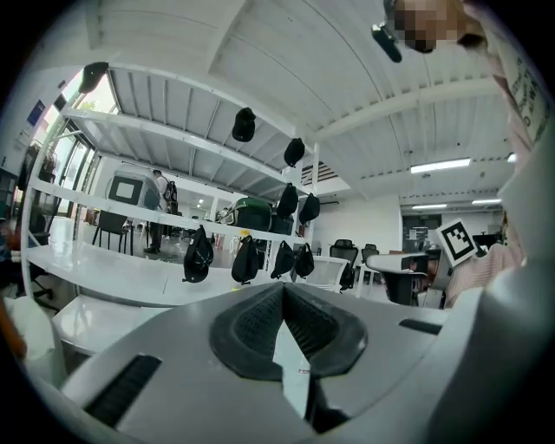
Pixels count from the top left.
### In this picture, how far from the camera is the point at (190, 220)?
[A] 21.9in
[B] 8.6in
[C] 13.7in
[A]

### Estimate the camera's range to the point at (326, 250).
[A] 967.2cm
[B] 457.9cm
[B]

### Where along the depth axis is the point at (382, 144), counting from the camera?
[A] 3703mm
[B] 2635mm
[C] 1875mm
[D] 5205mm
[C]

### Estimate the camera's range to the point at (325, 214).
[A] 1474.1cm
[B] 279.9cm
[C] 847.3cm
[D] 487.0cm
[D]

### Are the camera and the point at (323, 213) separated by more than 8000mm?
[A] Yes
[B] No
[B]

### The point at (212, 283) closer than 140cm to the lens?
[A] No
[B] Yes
[B]

